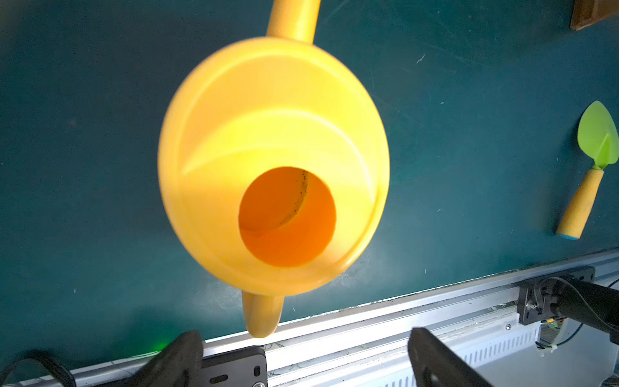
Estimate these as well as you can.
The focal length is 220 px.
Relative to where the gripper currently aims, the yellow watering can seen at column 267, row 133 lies one centimetre left and eight centimetres up.
